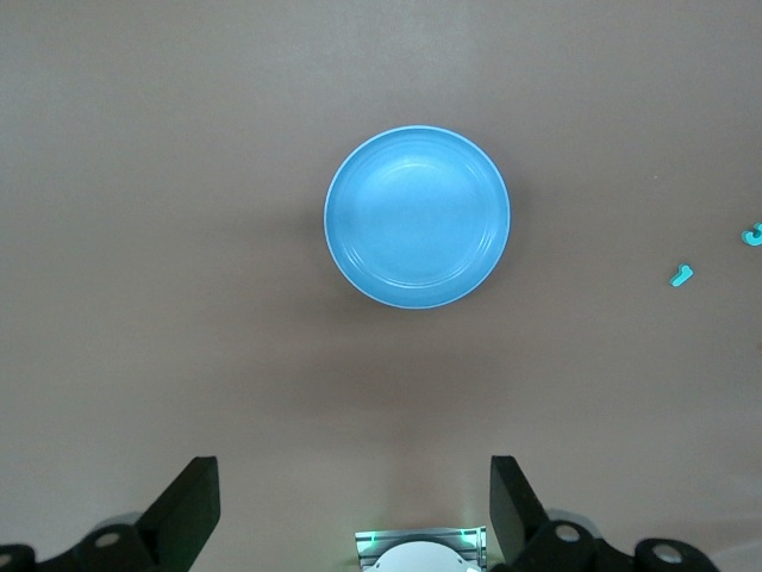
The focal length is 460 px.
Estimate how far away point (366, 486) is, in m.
0.65
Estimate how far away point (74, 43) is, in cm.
45.6
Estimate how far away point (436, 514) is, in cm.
66.5
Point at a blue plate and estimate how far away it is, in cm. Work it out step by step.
Position in the image: (417, 221)
Edges: (324, 217), (510, 217)
Apparent span = 510 − 324 = 186 px
Actual span ≈ 19.7 cm
Depth = focal length × actual span ÷ apparent span = 460 × 19.7 ÷ 186 = 48.7 cm
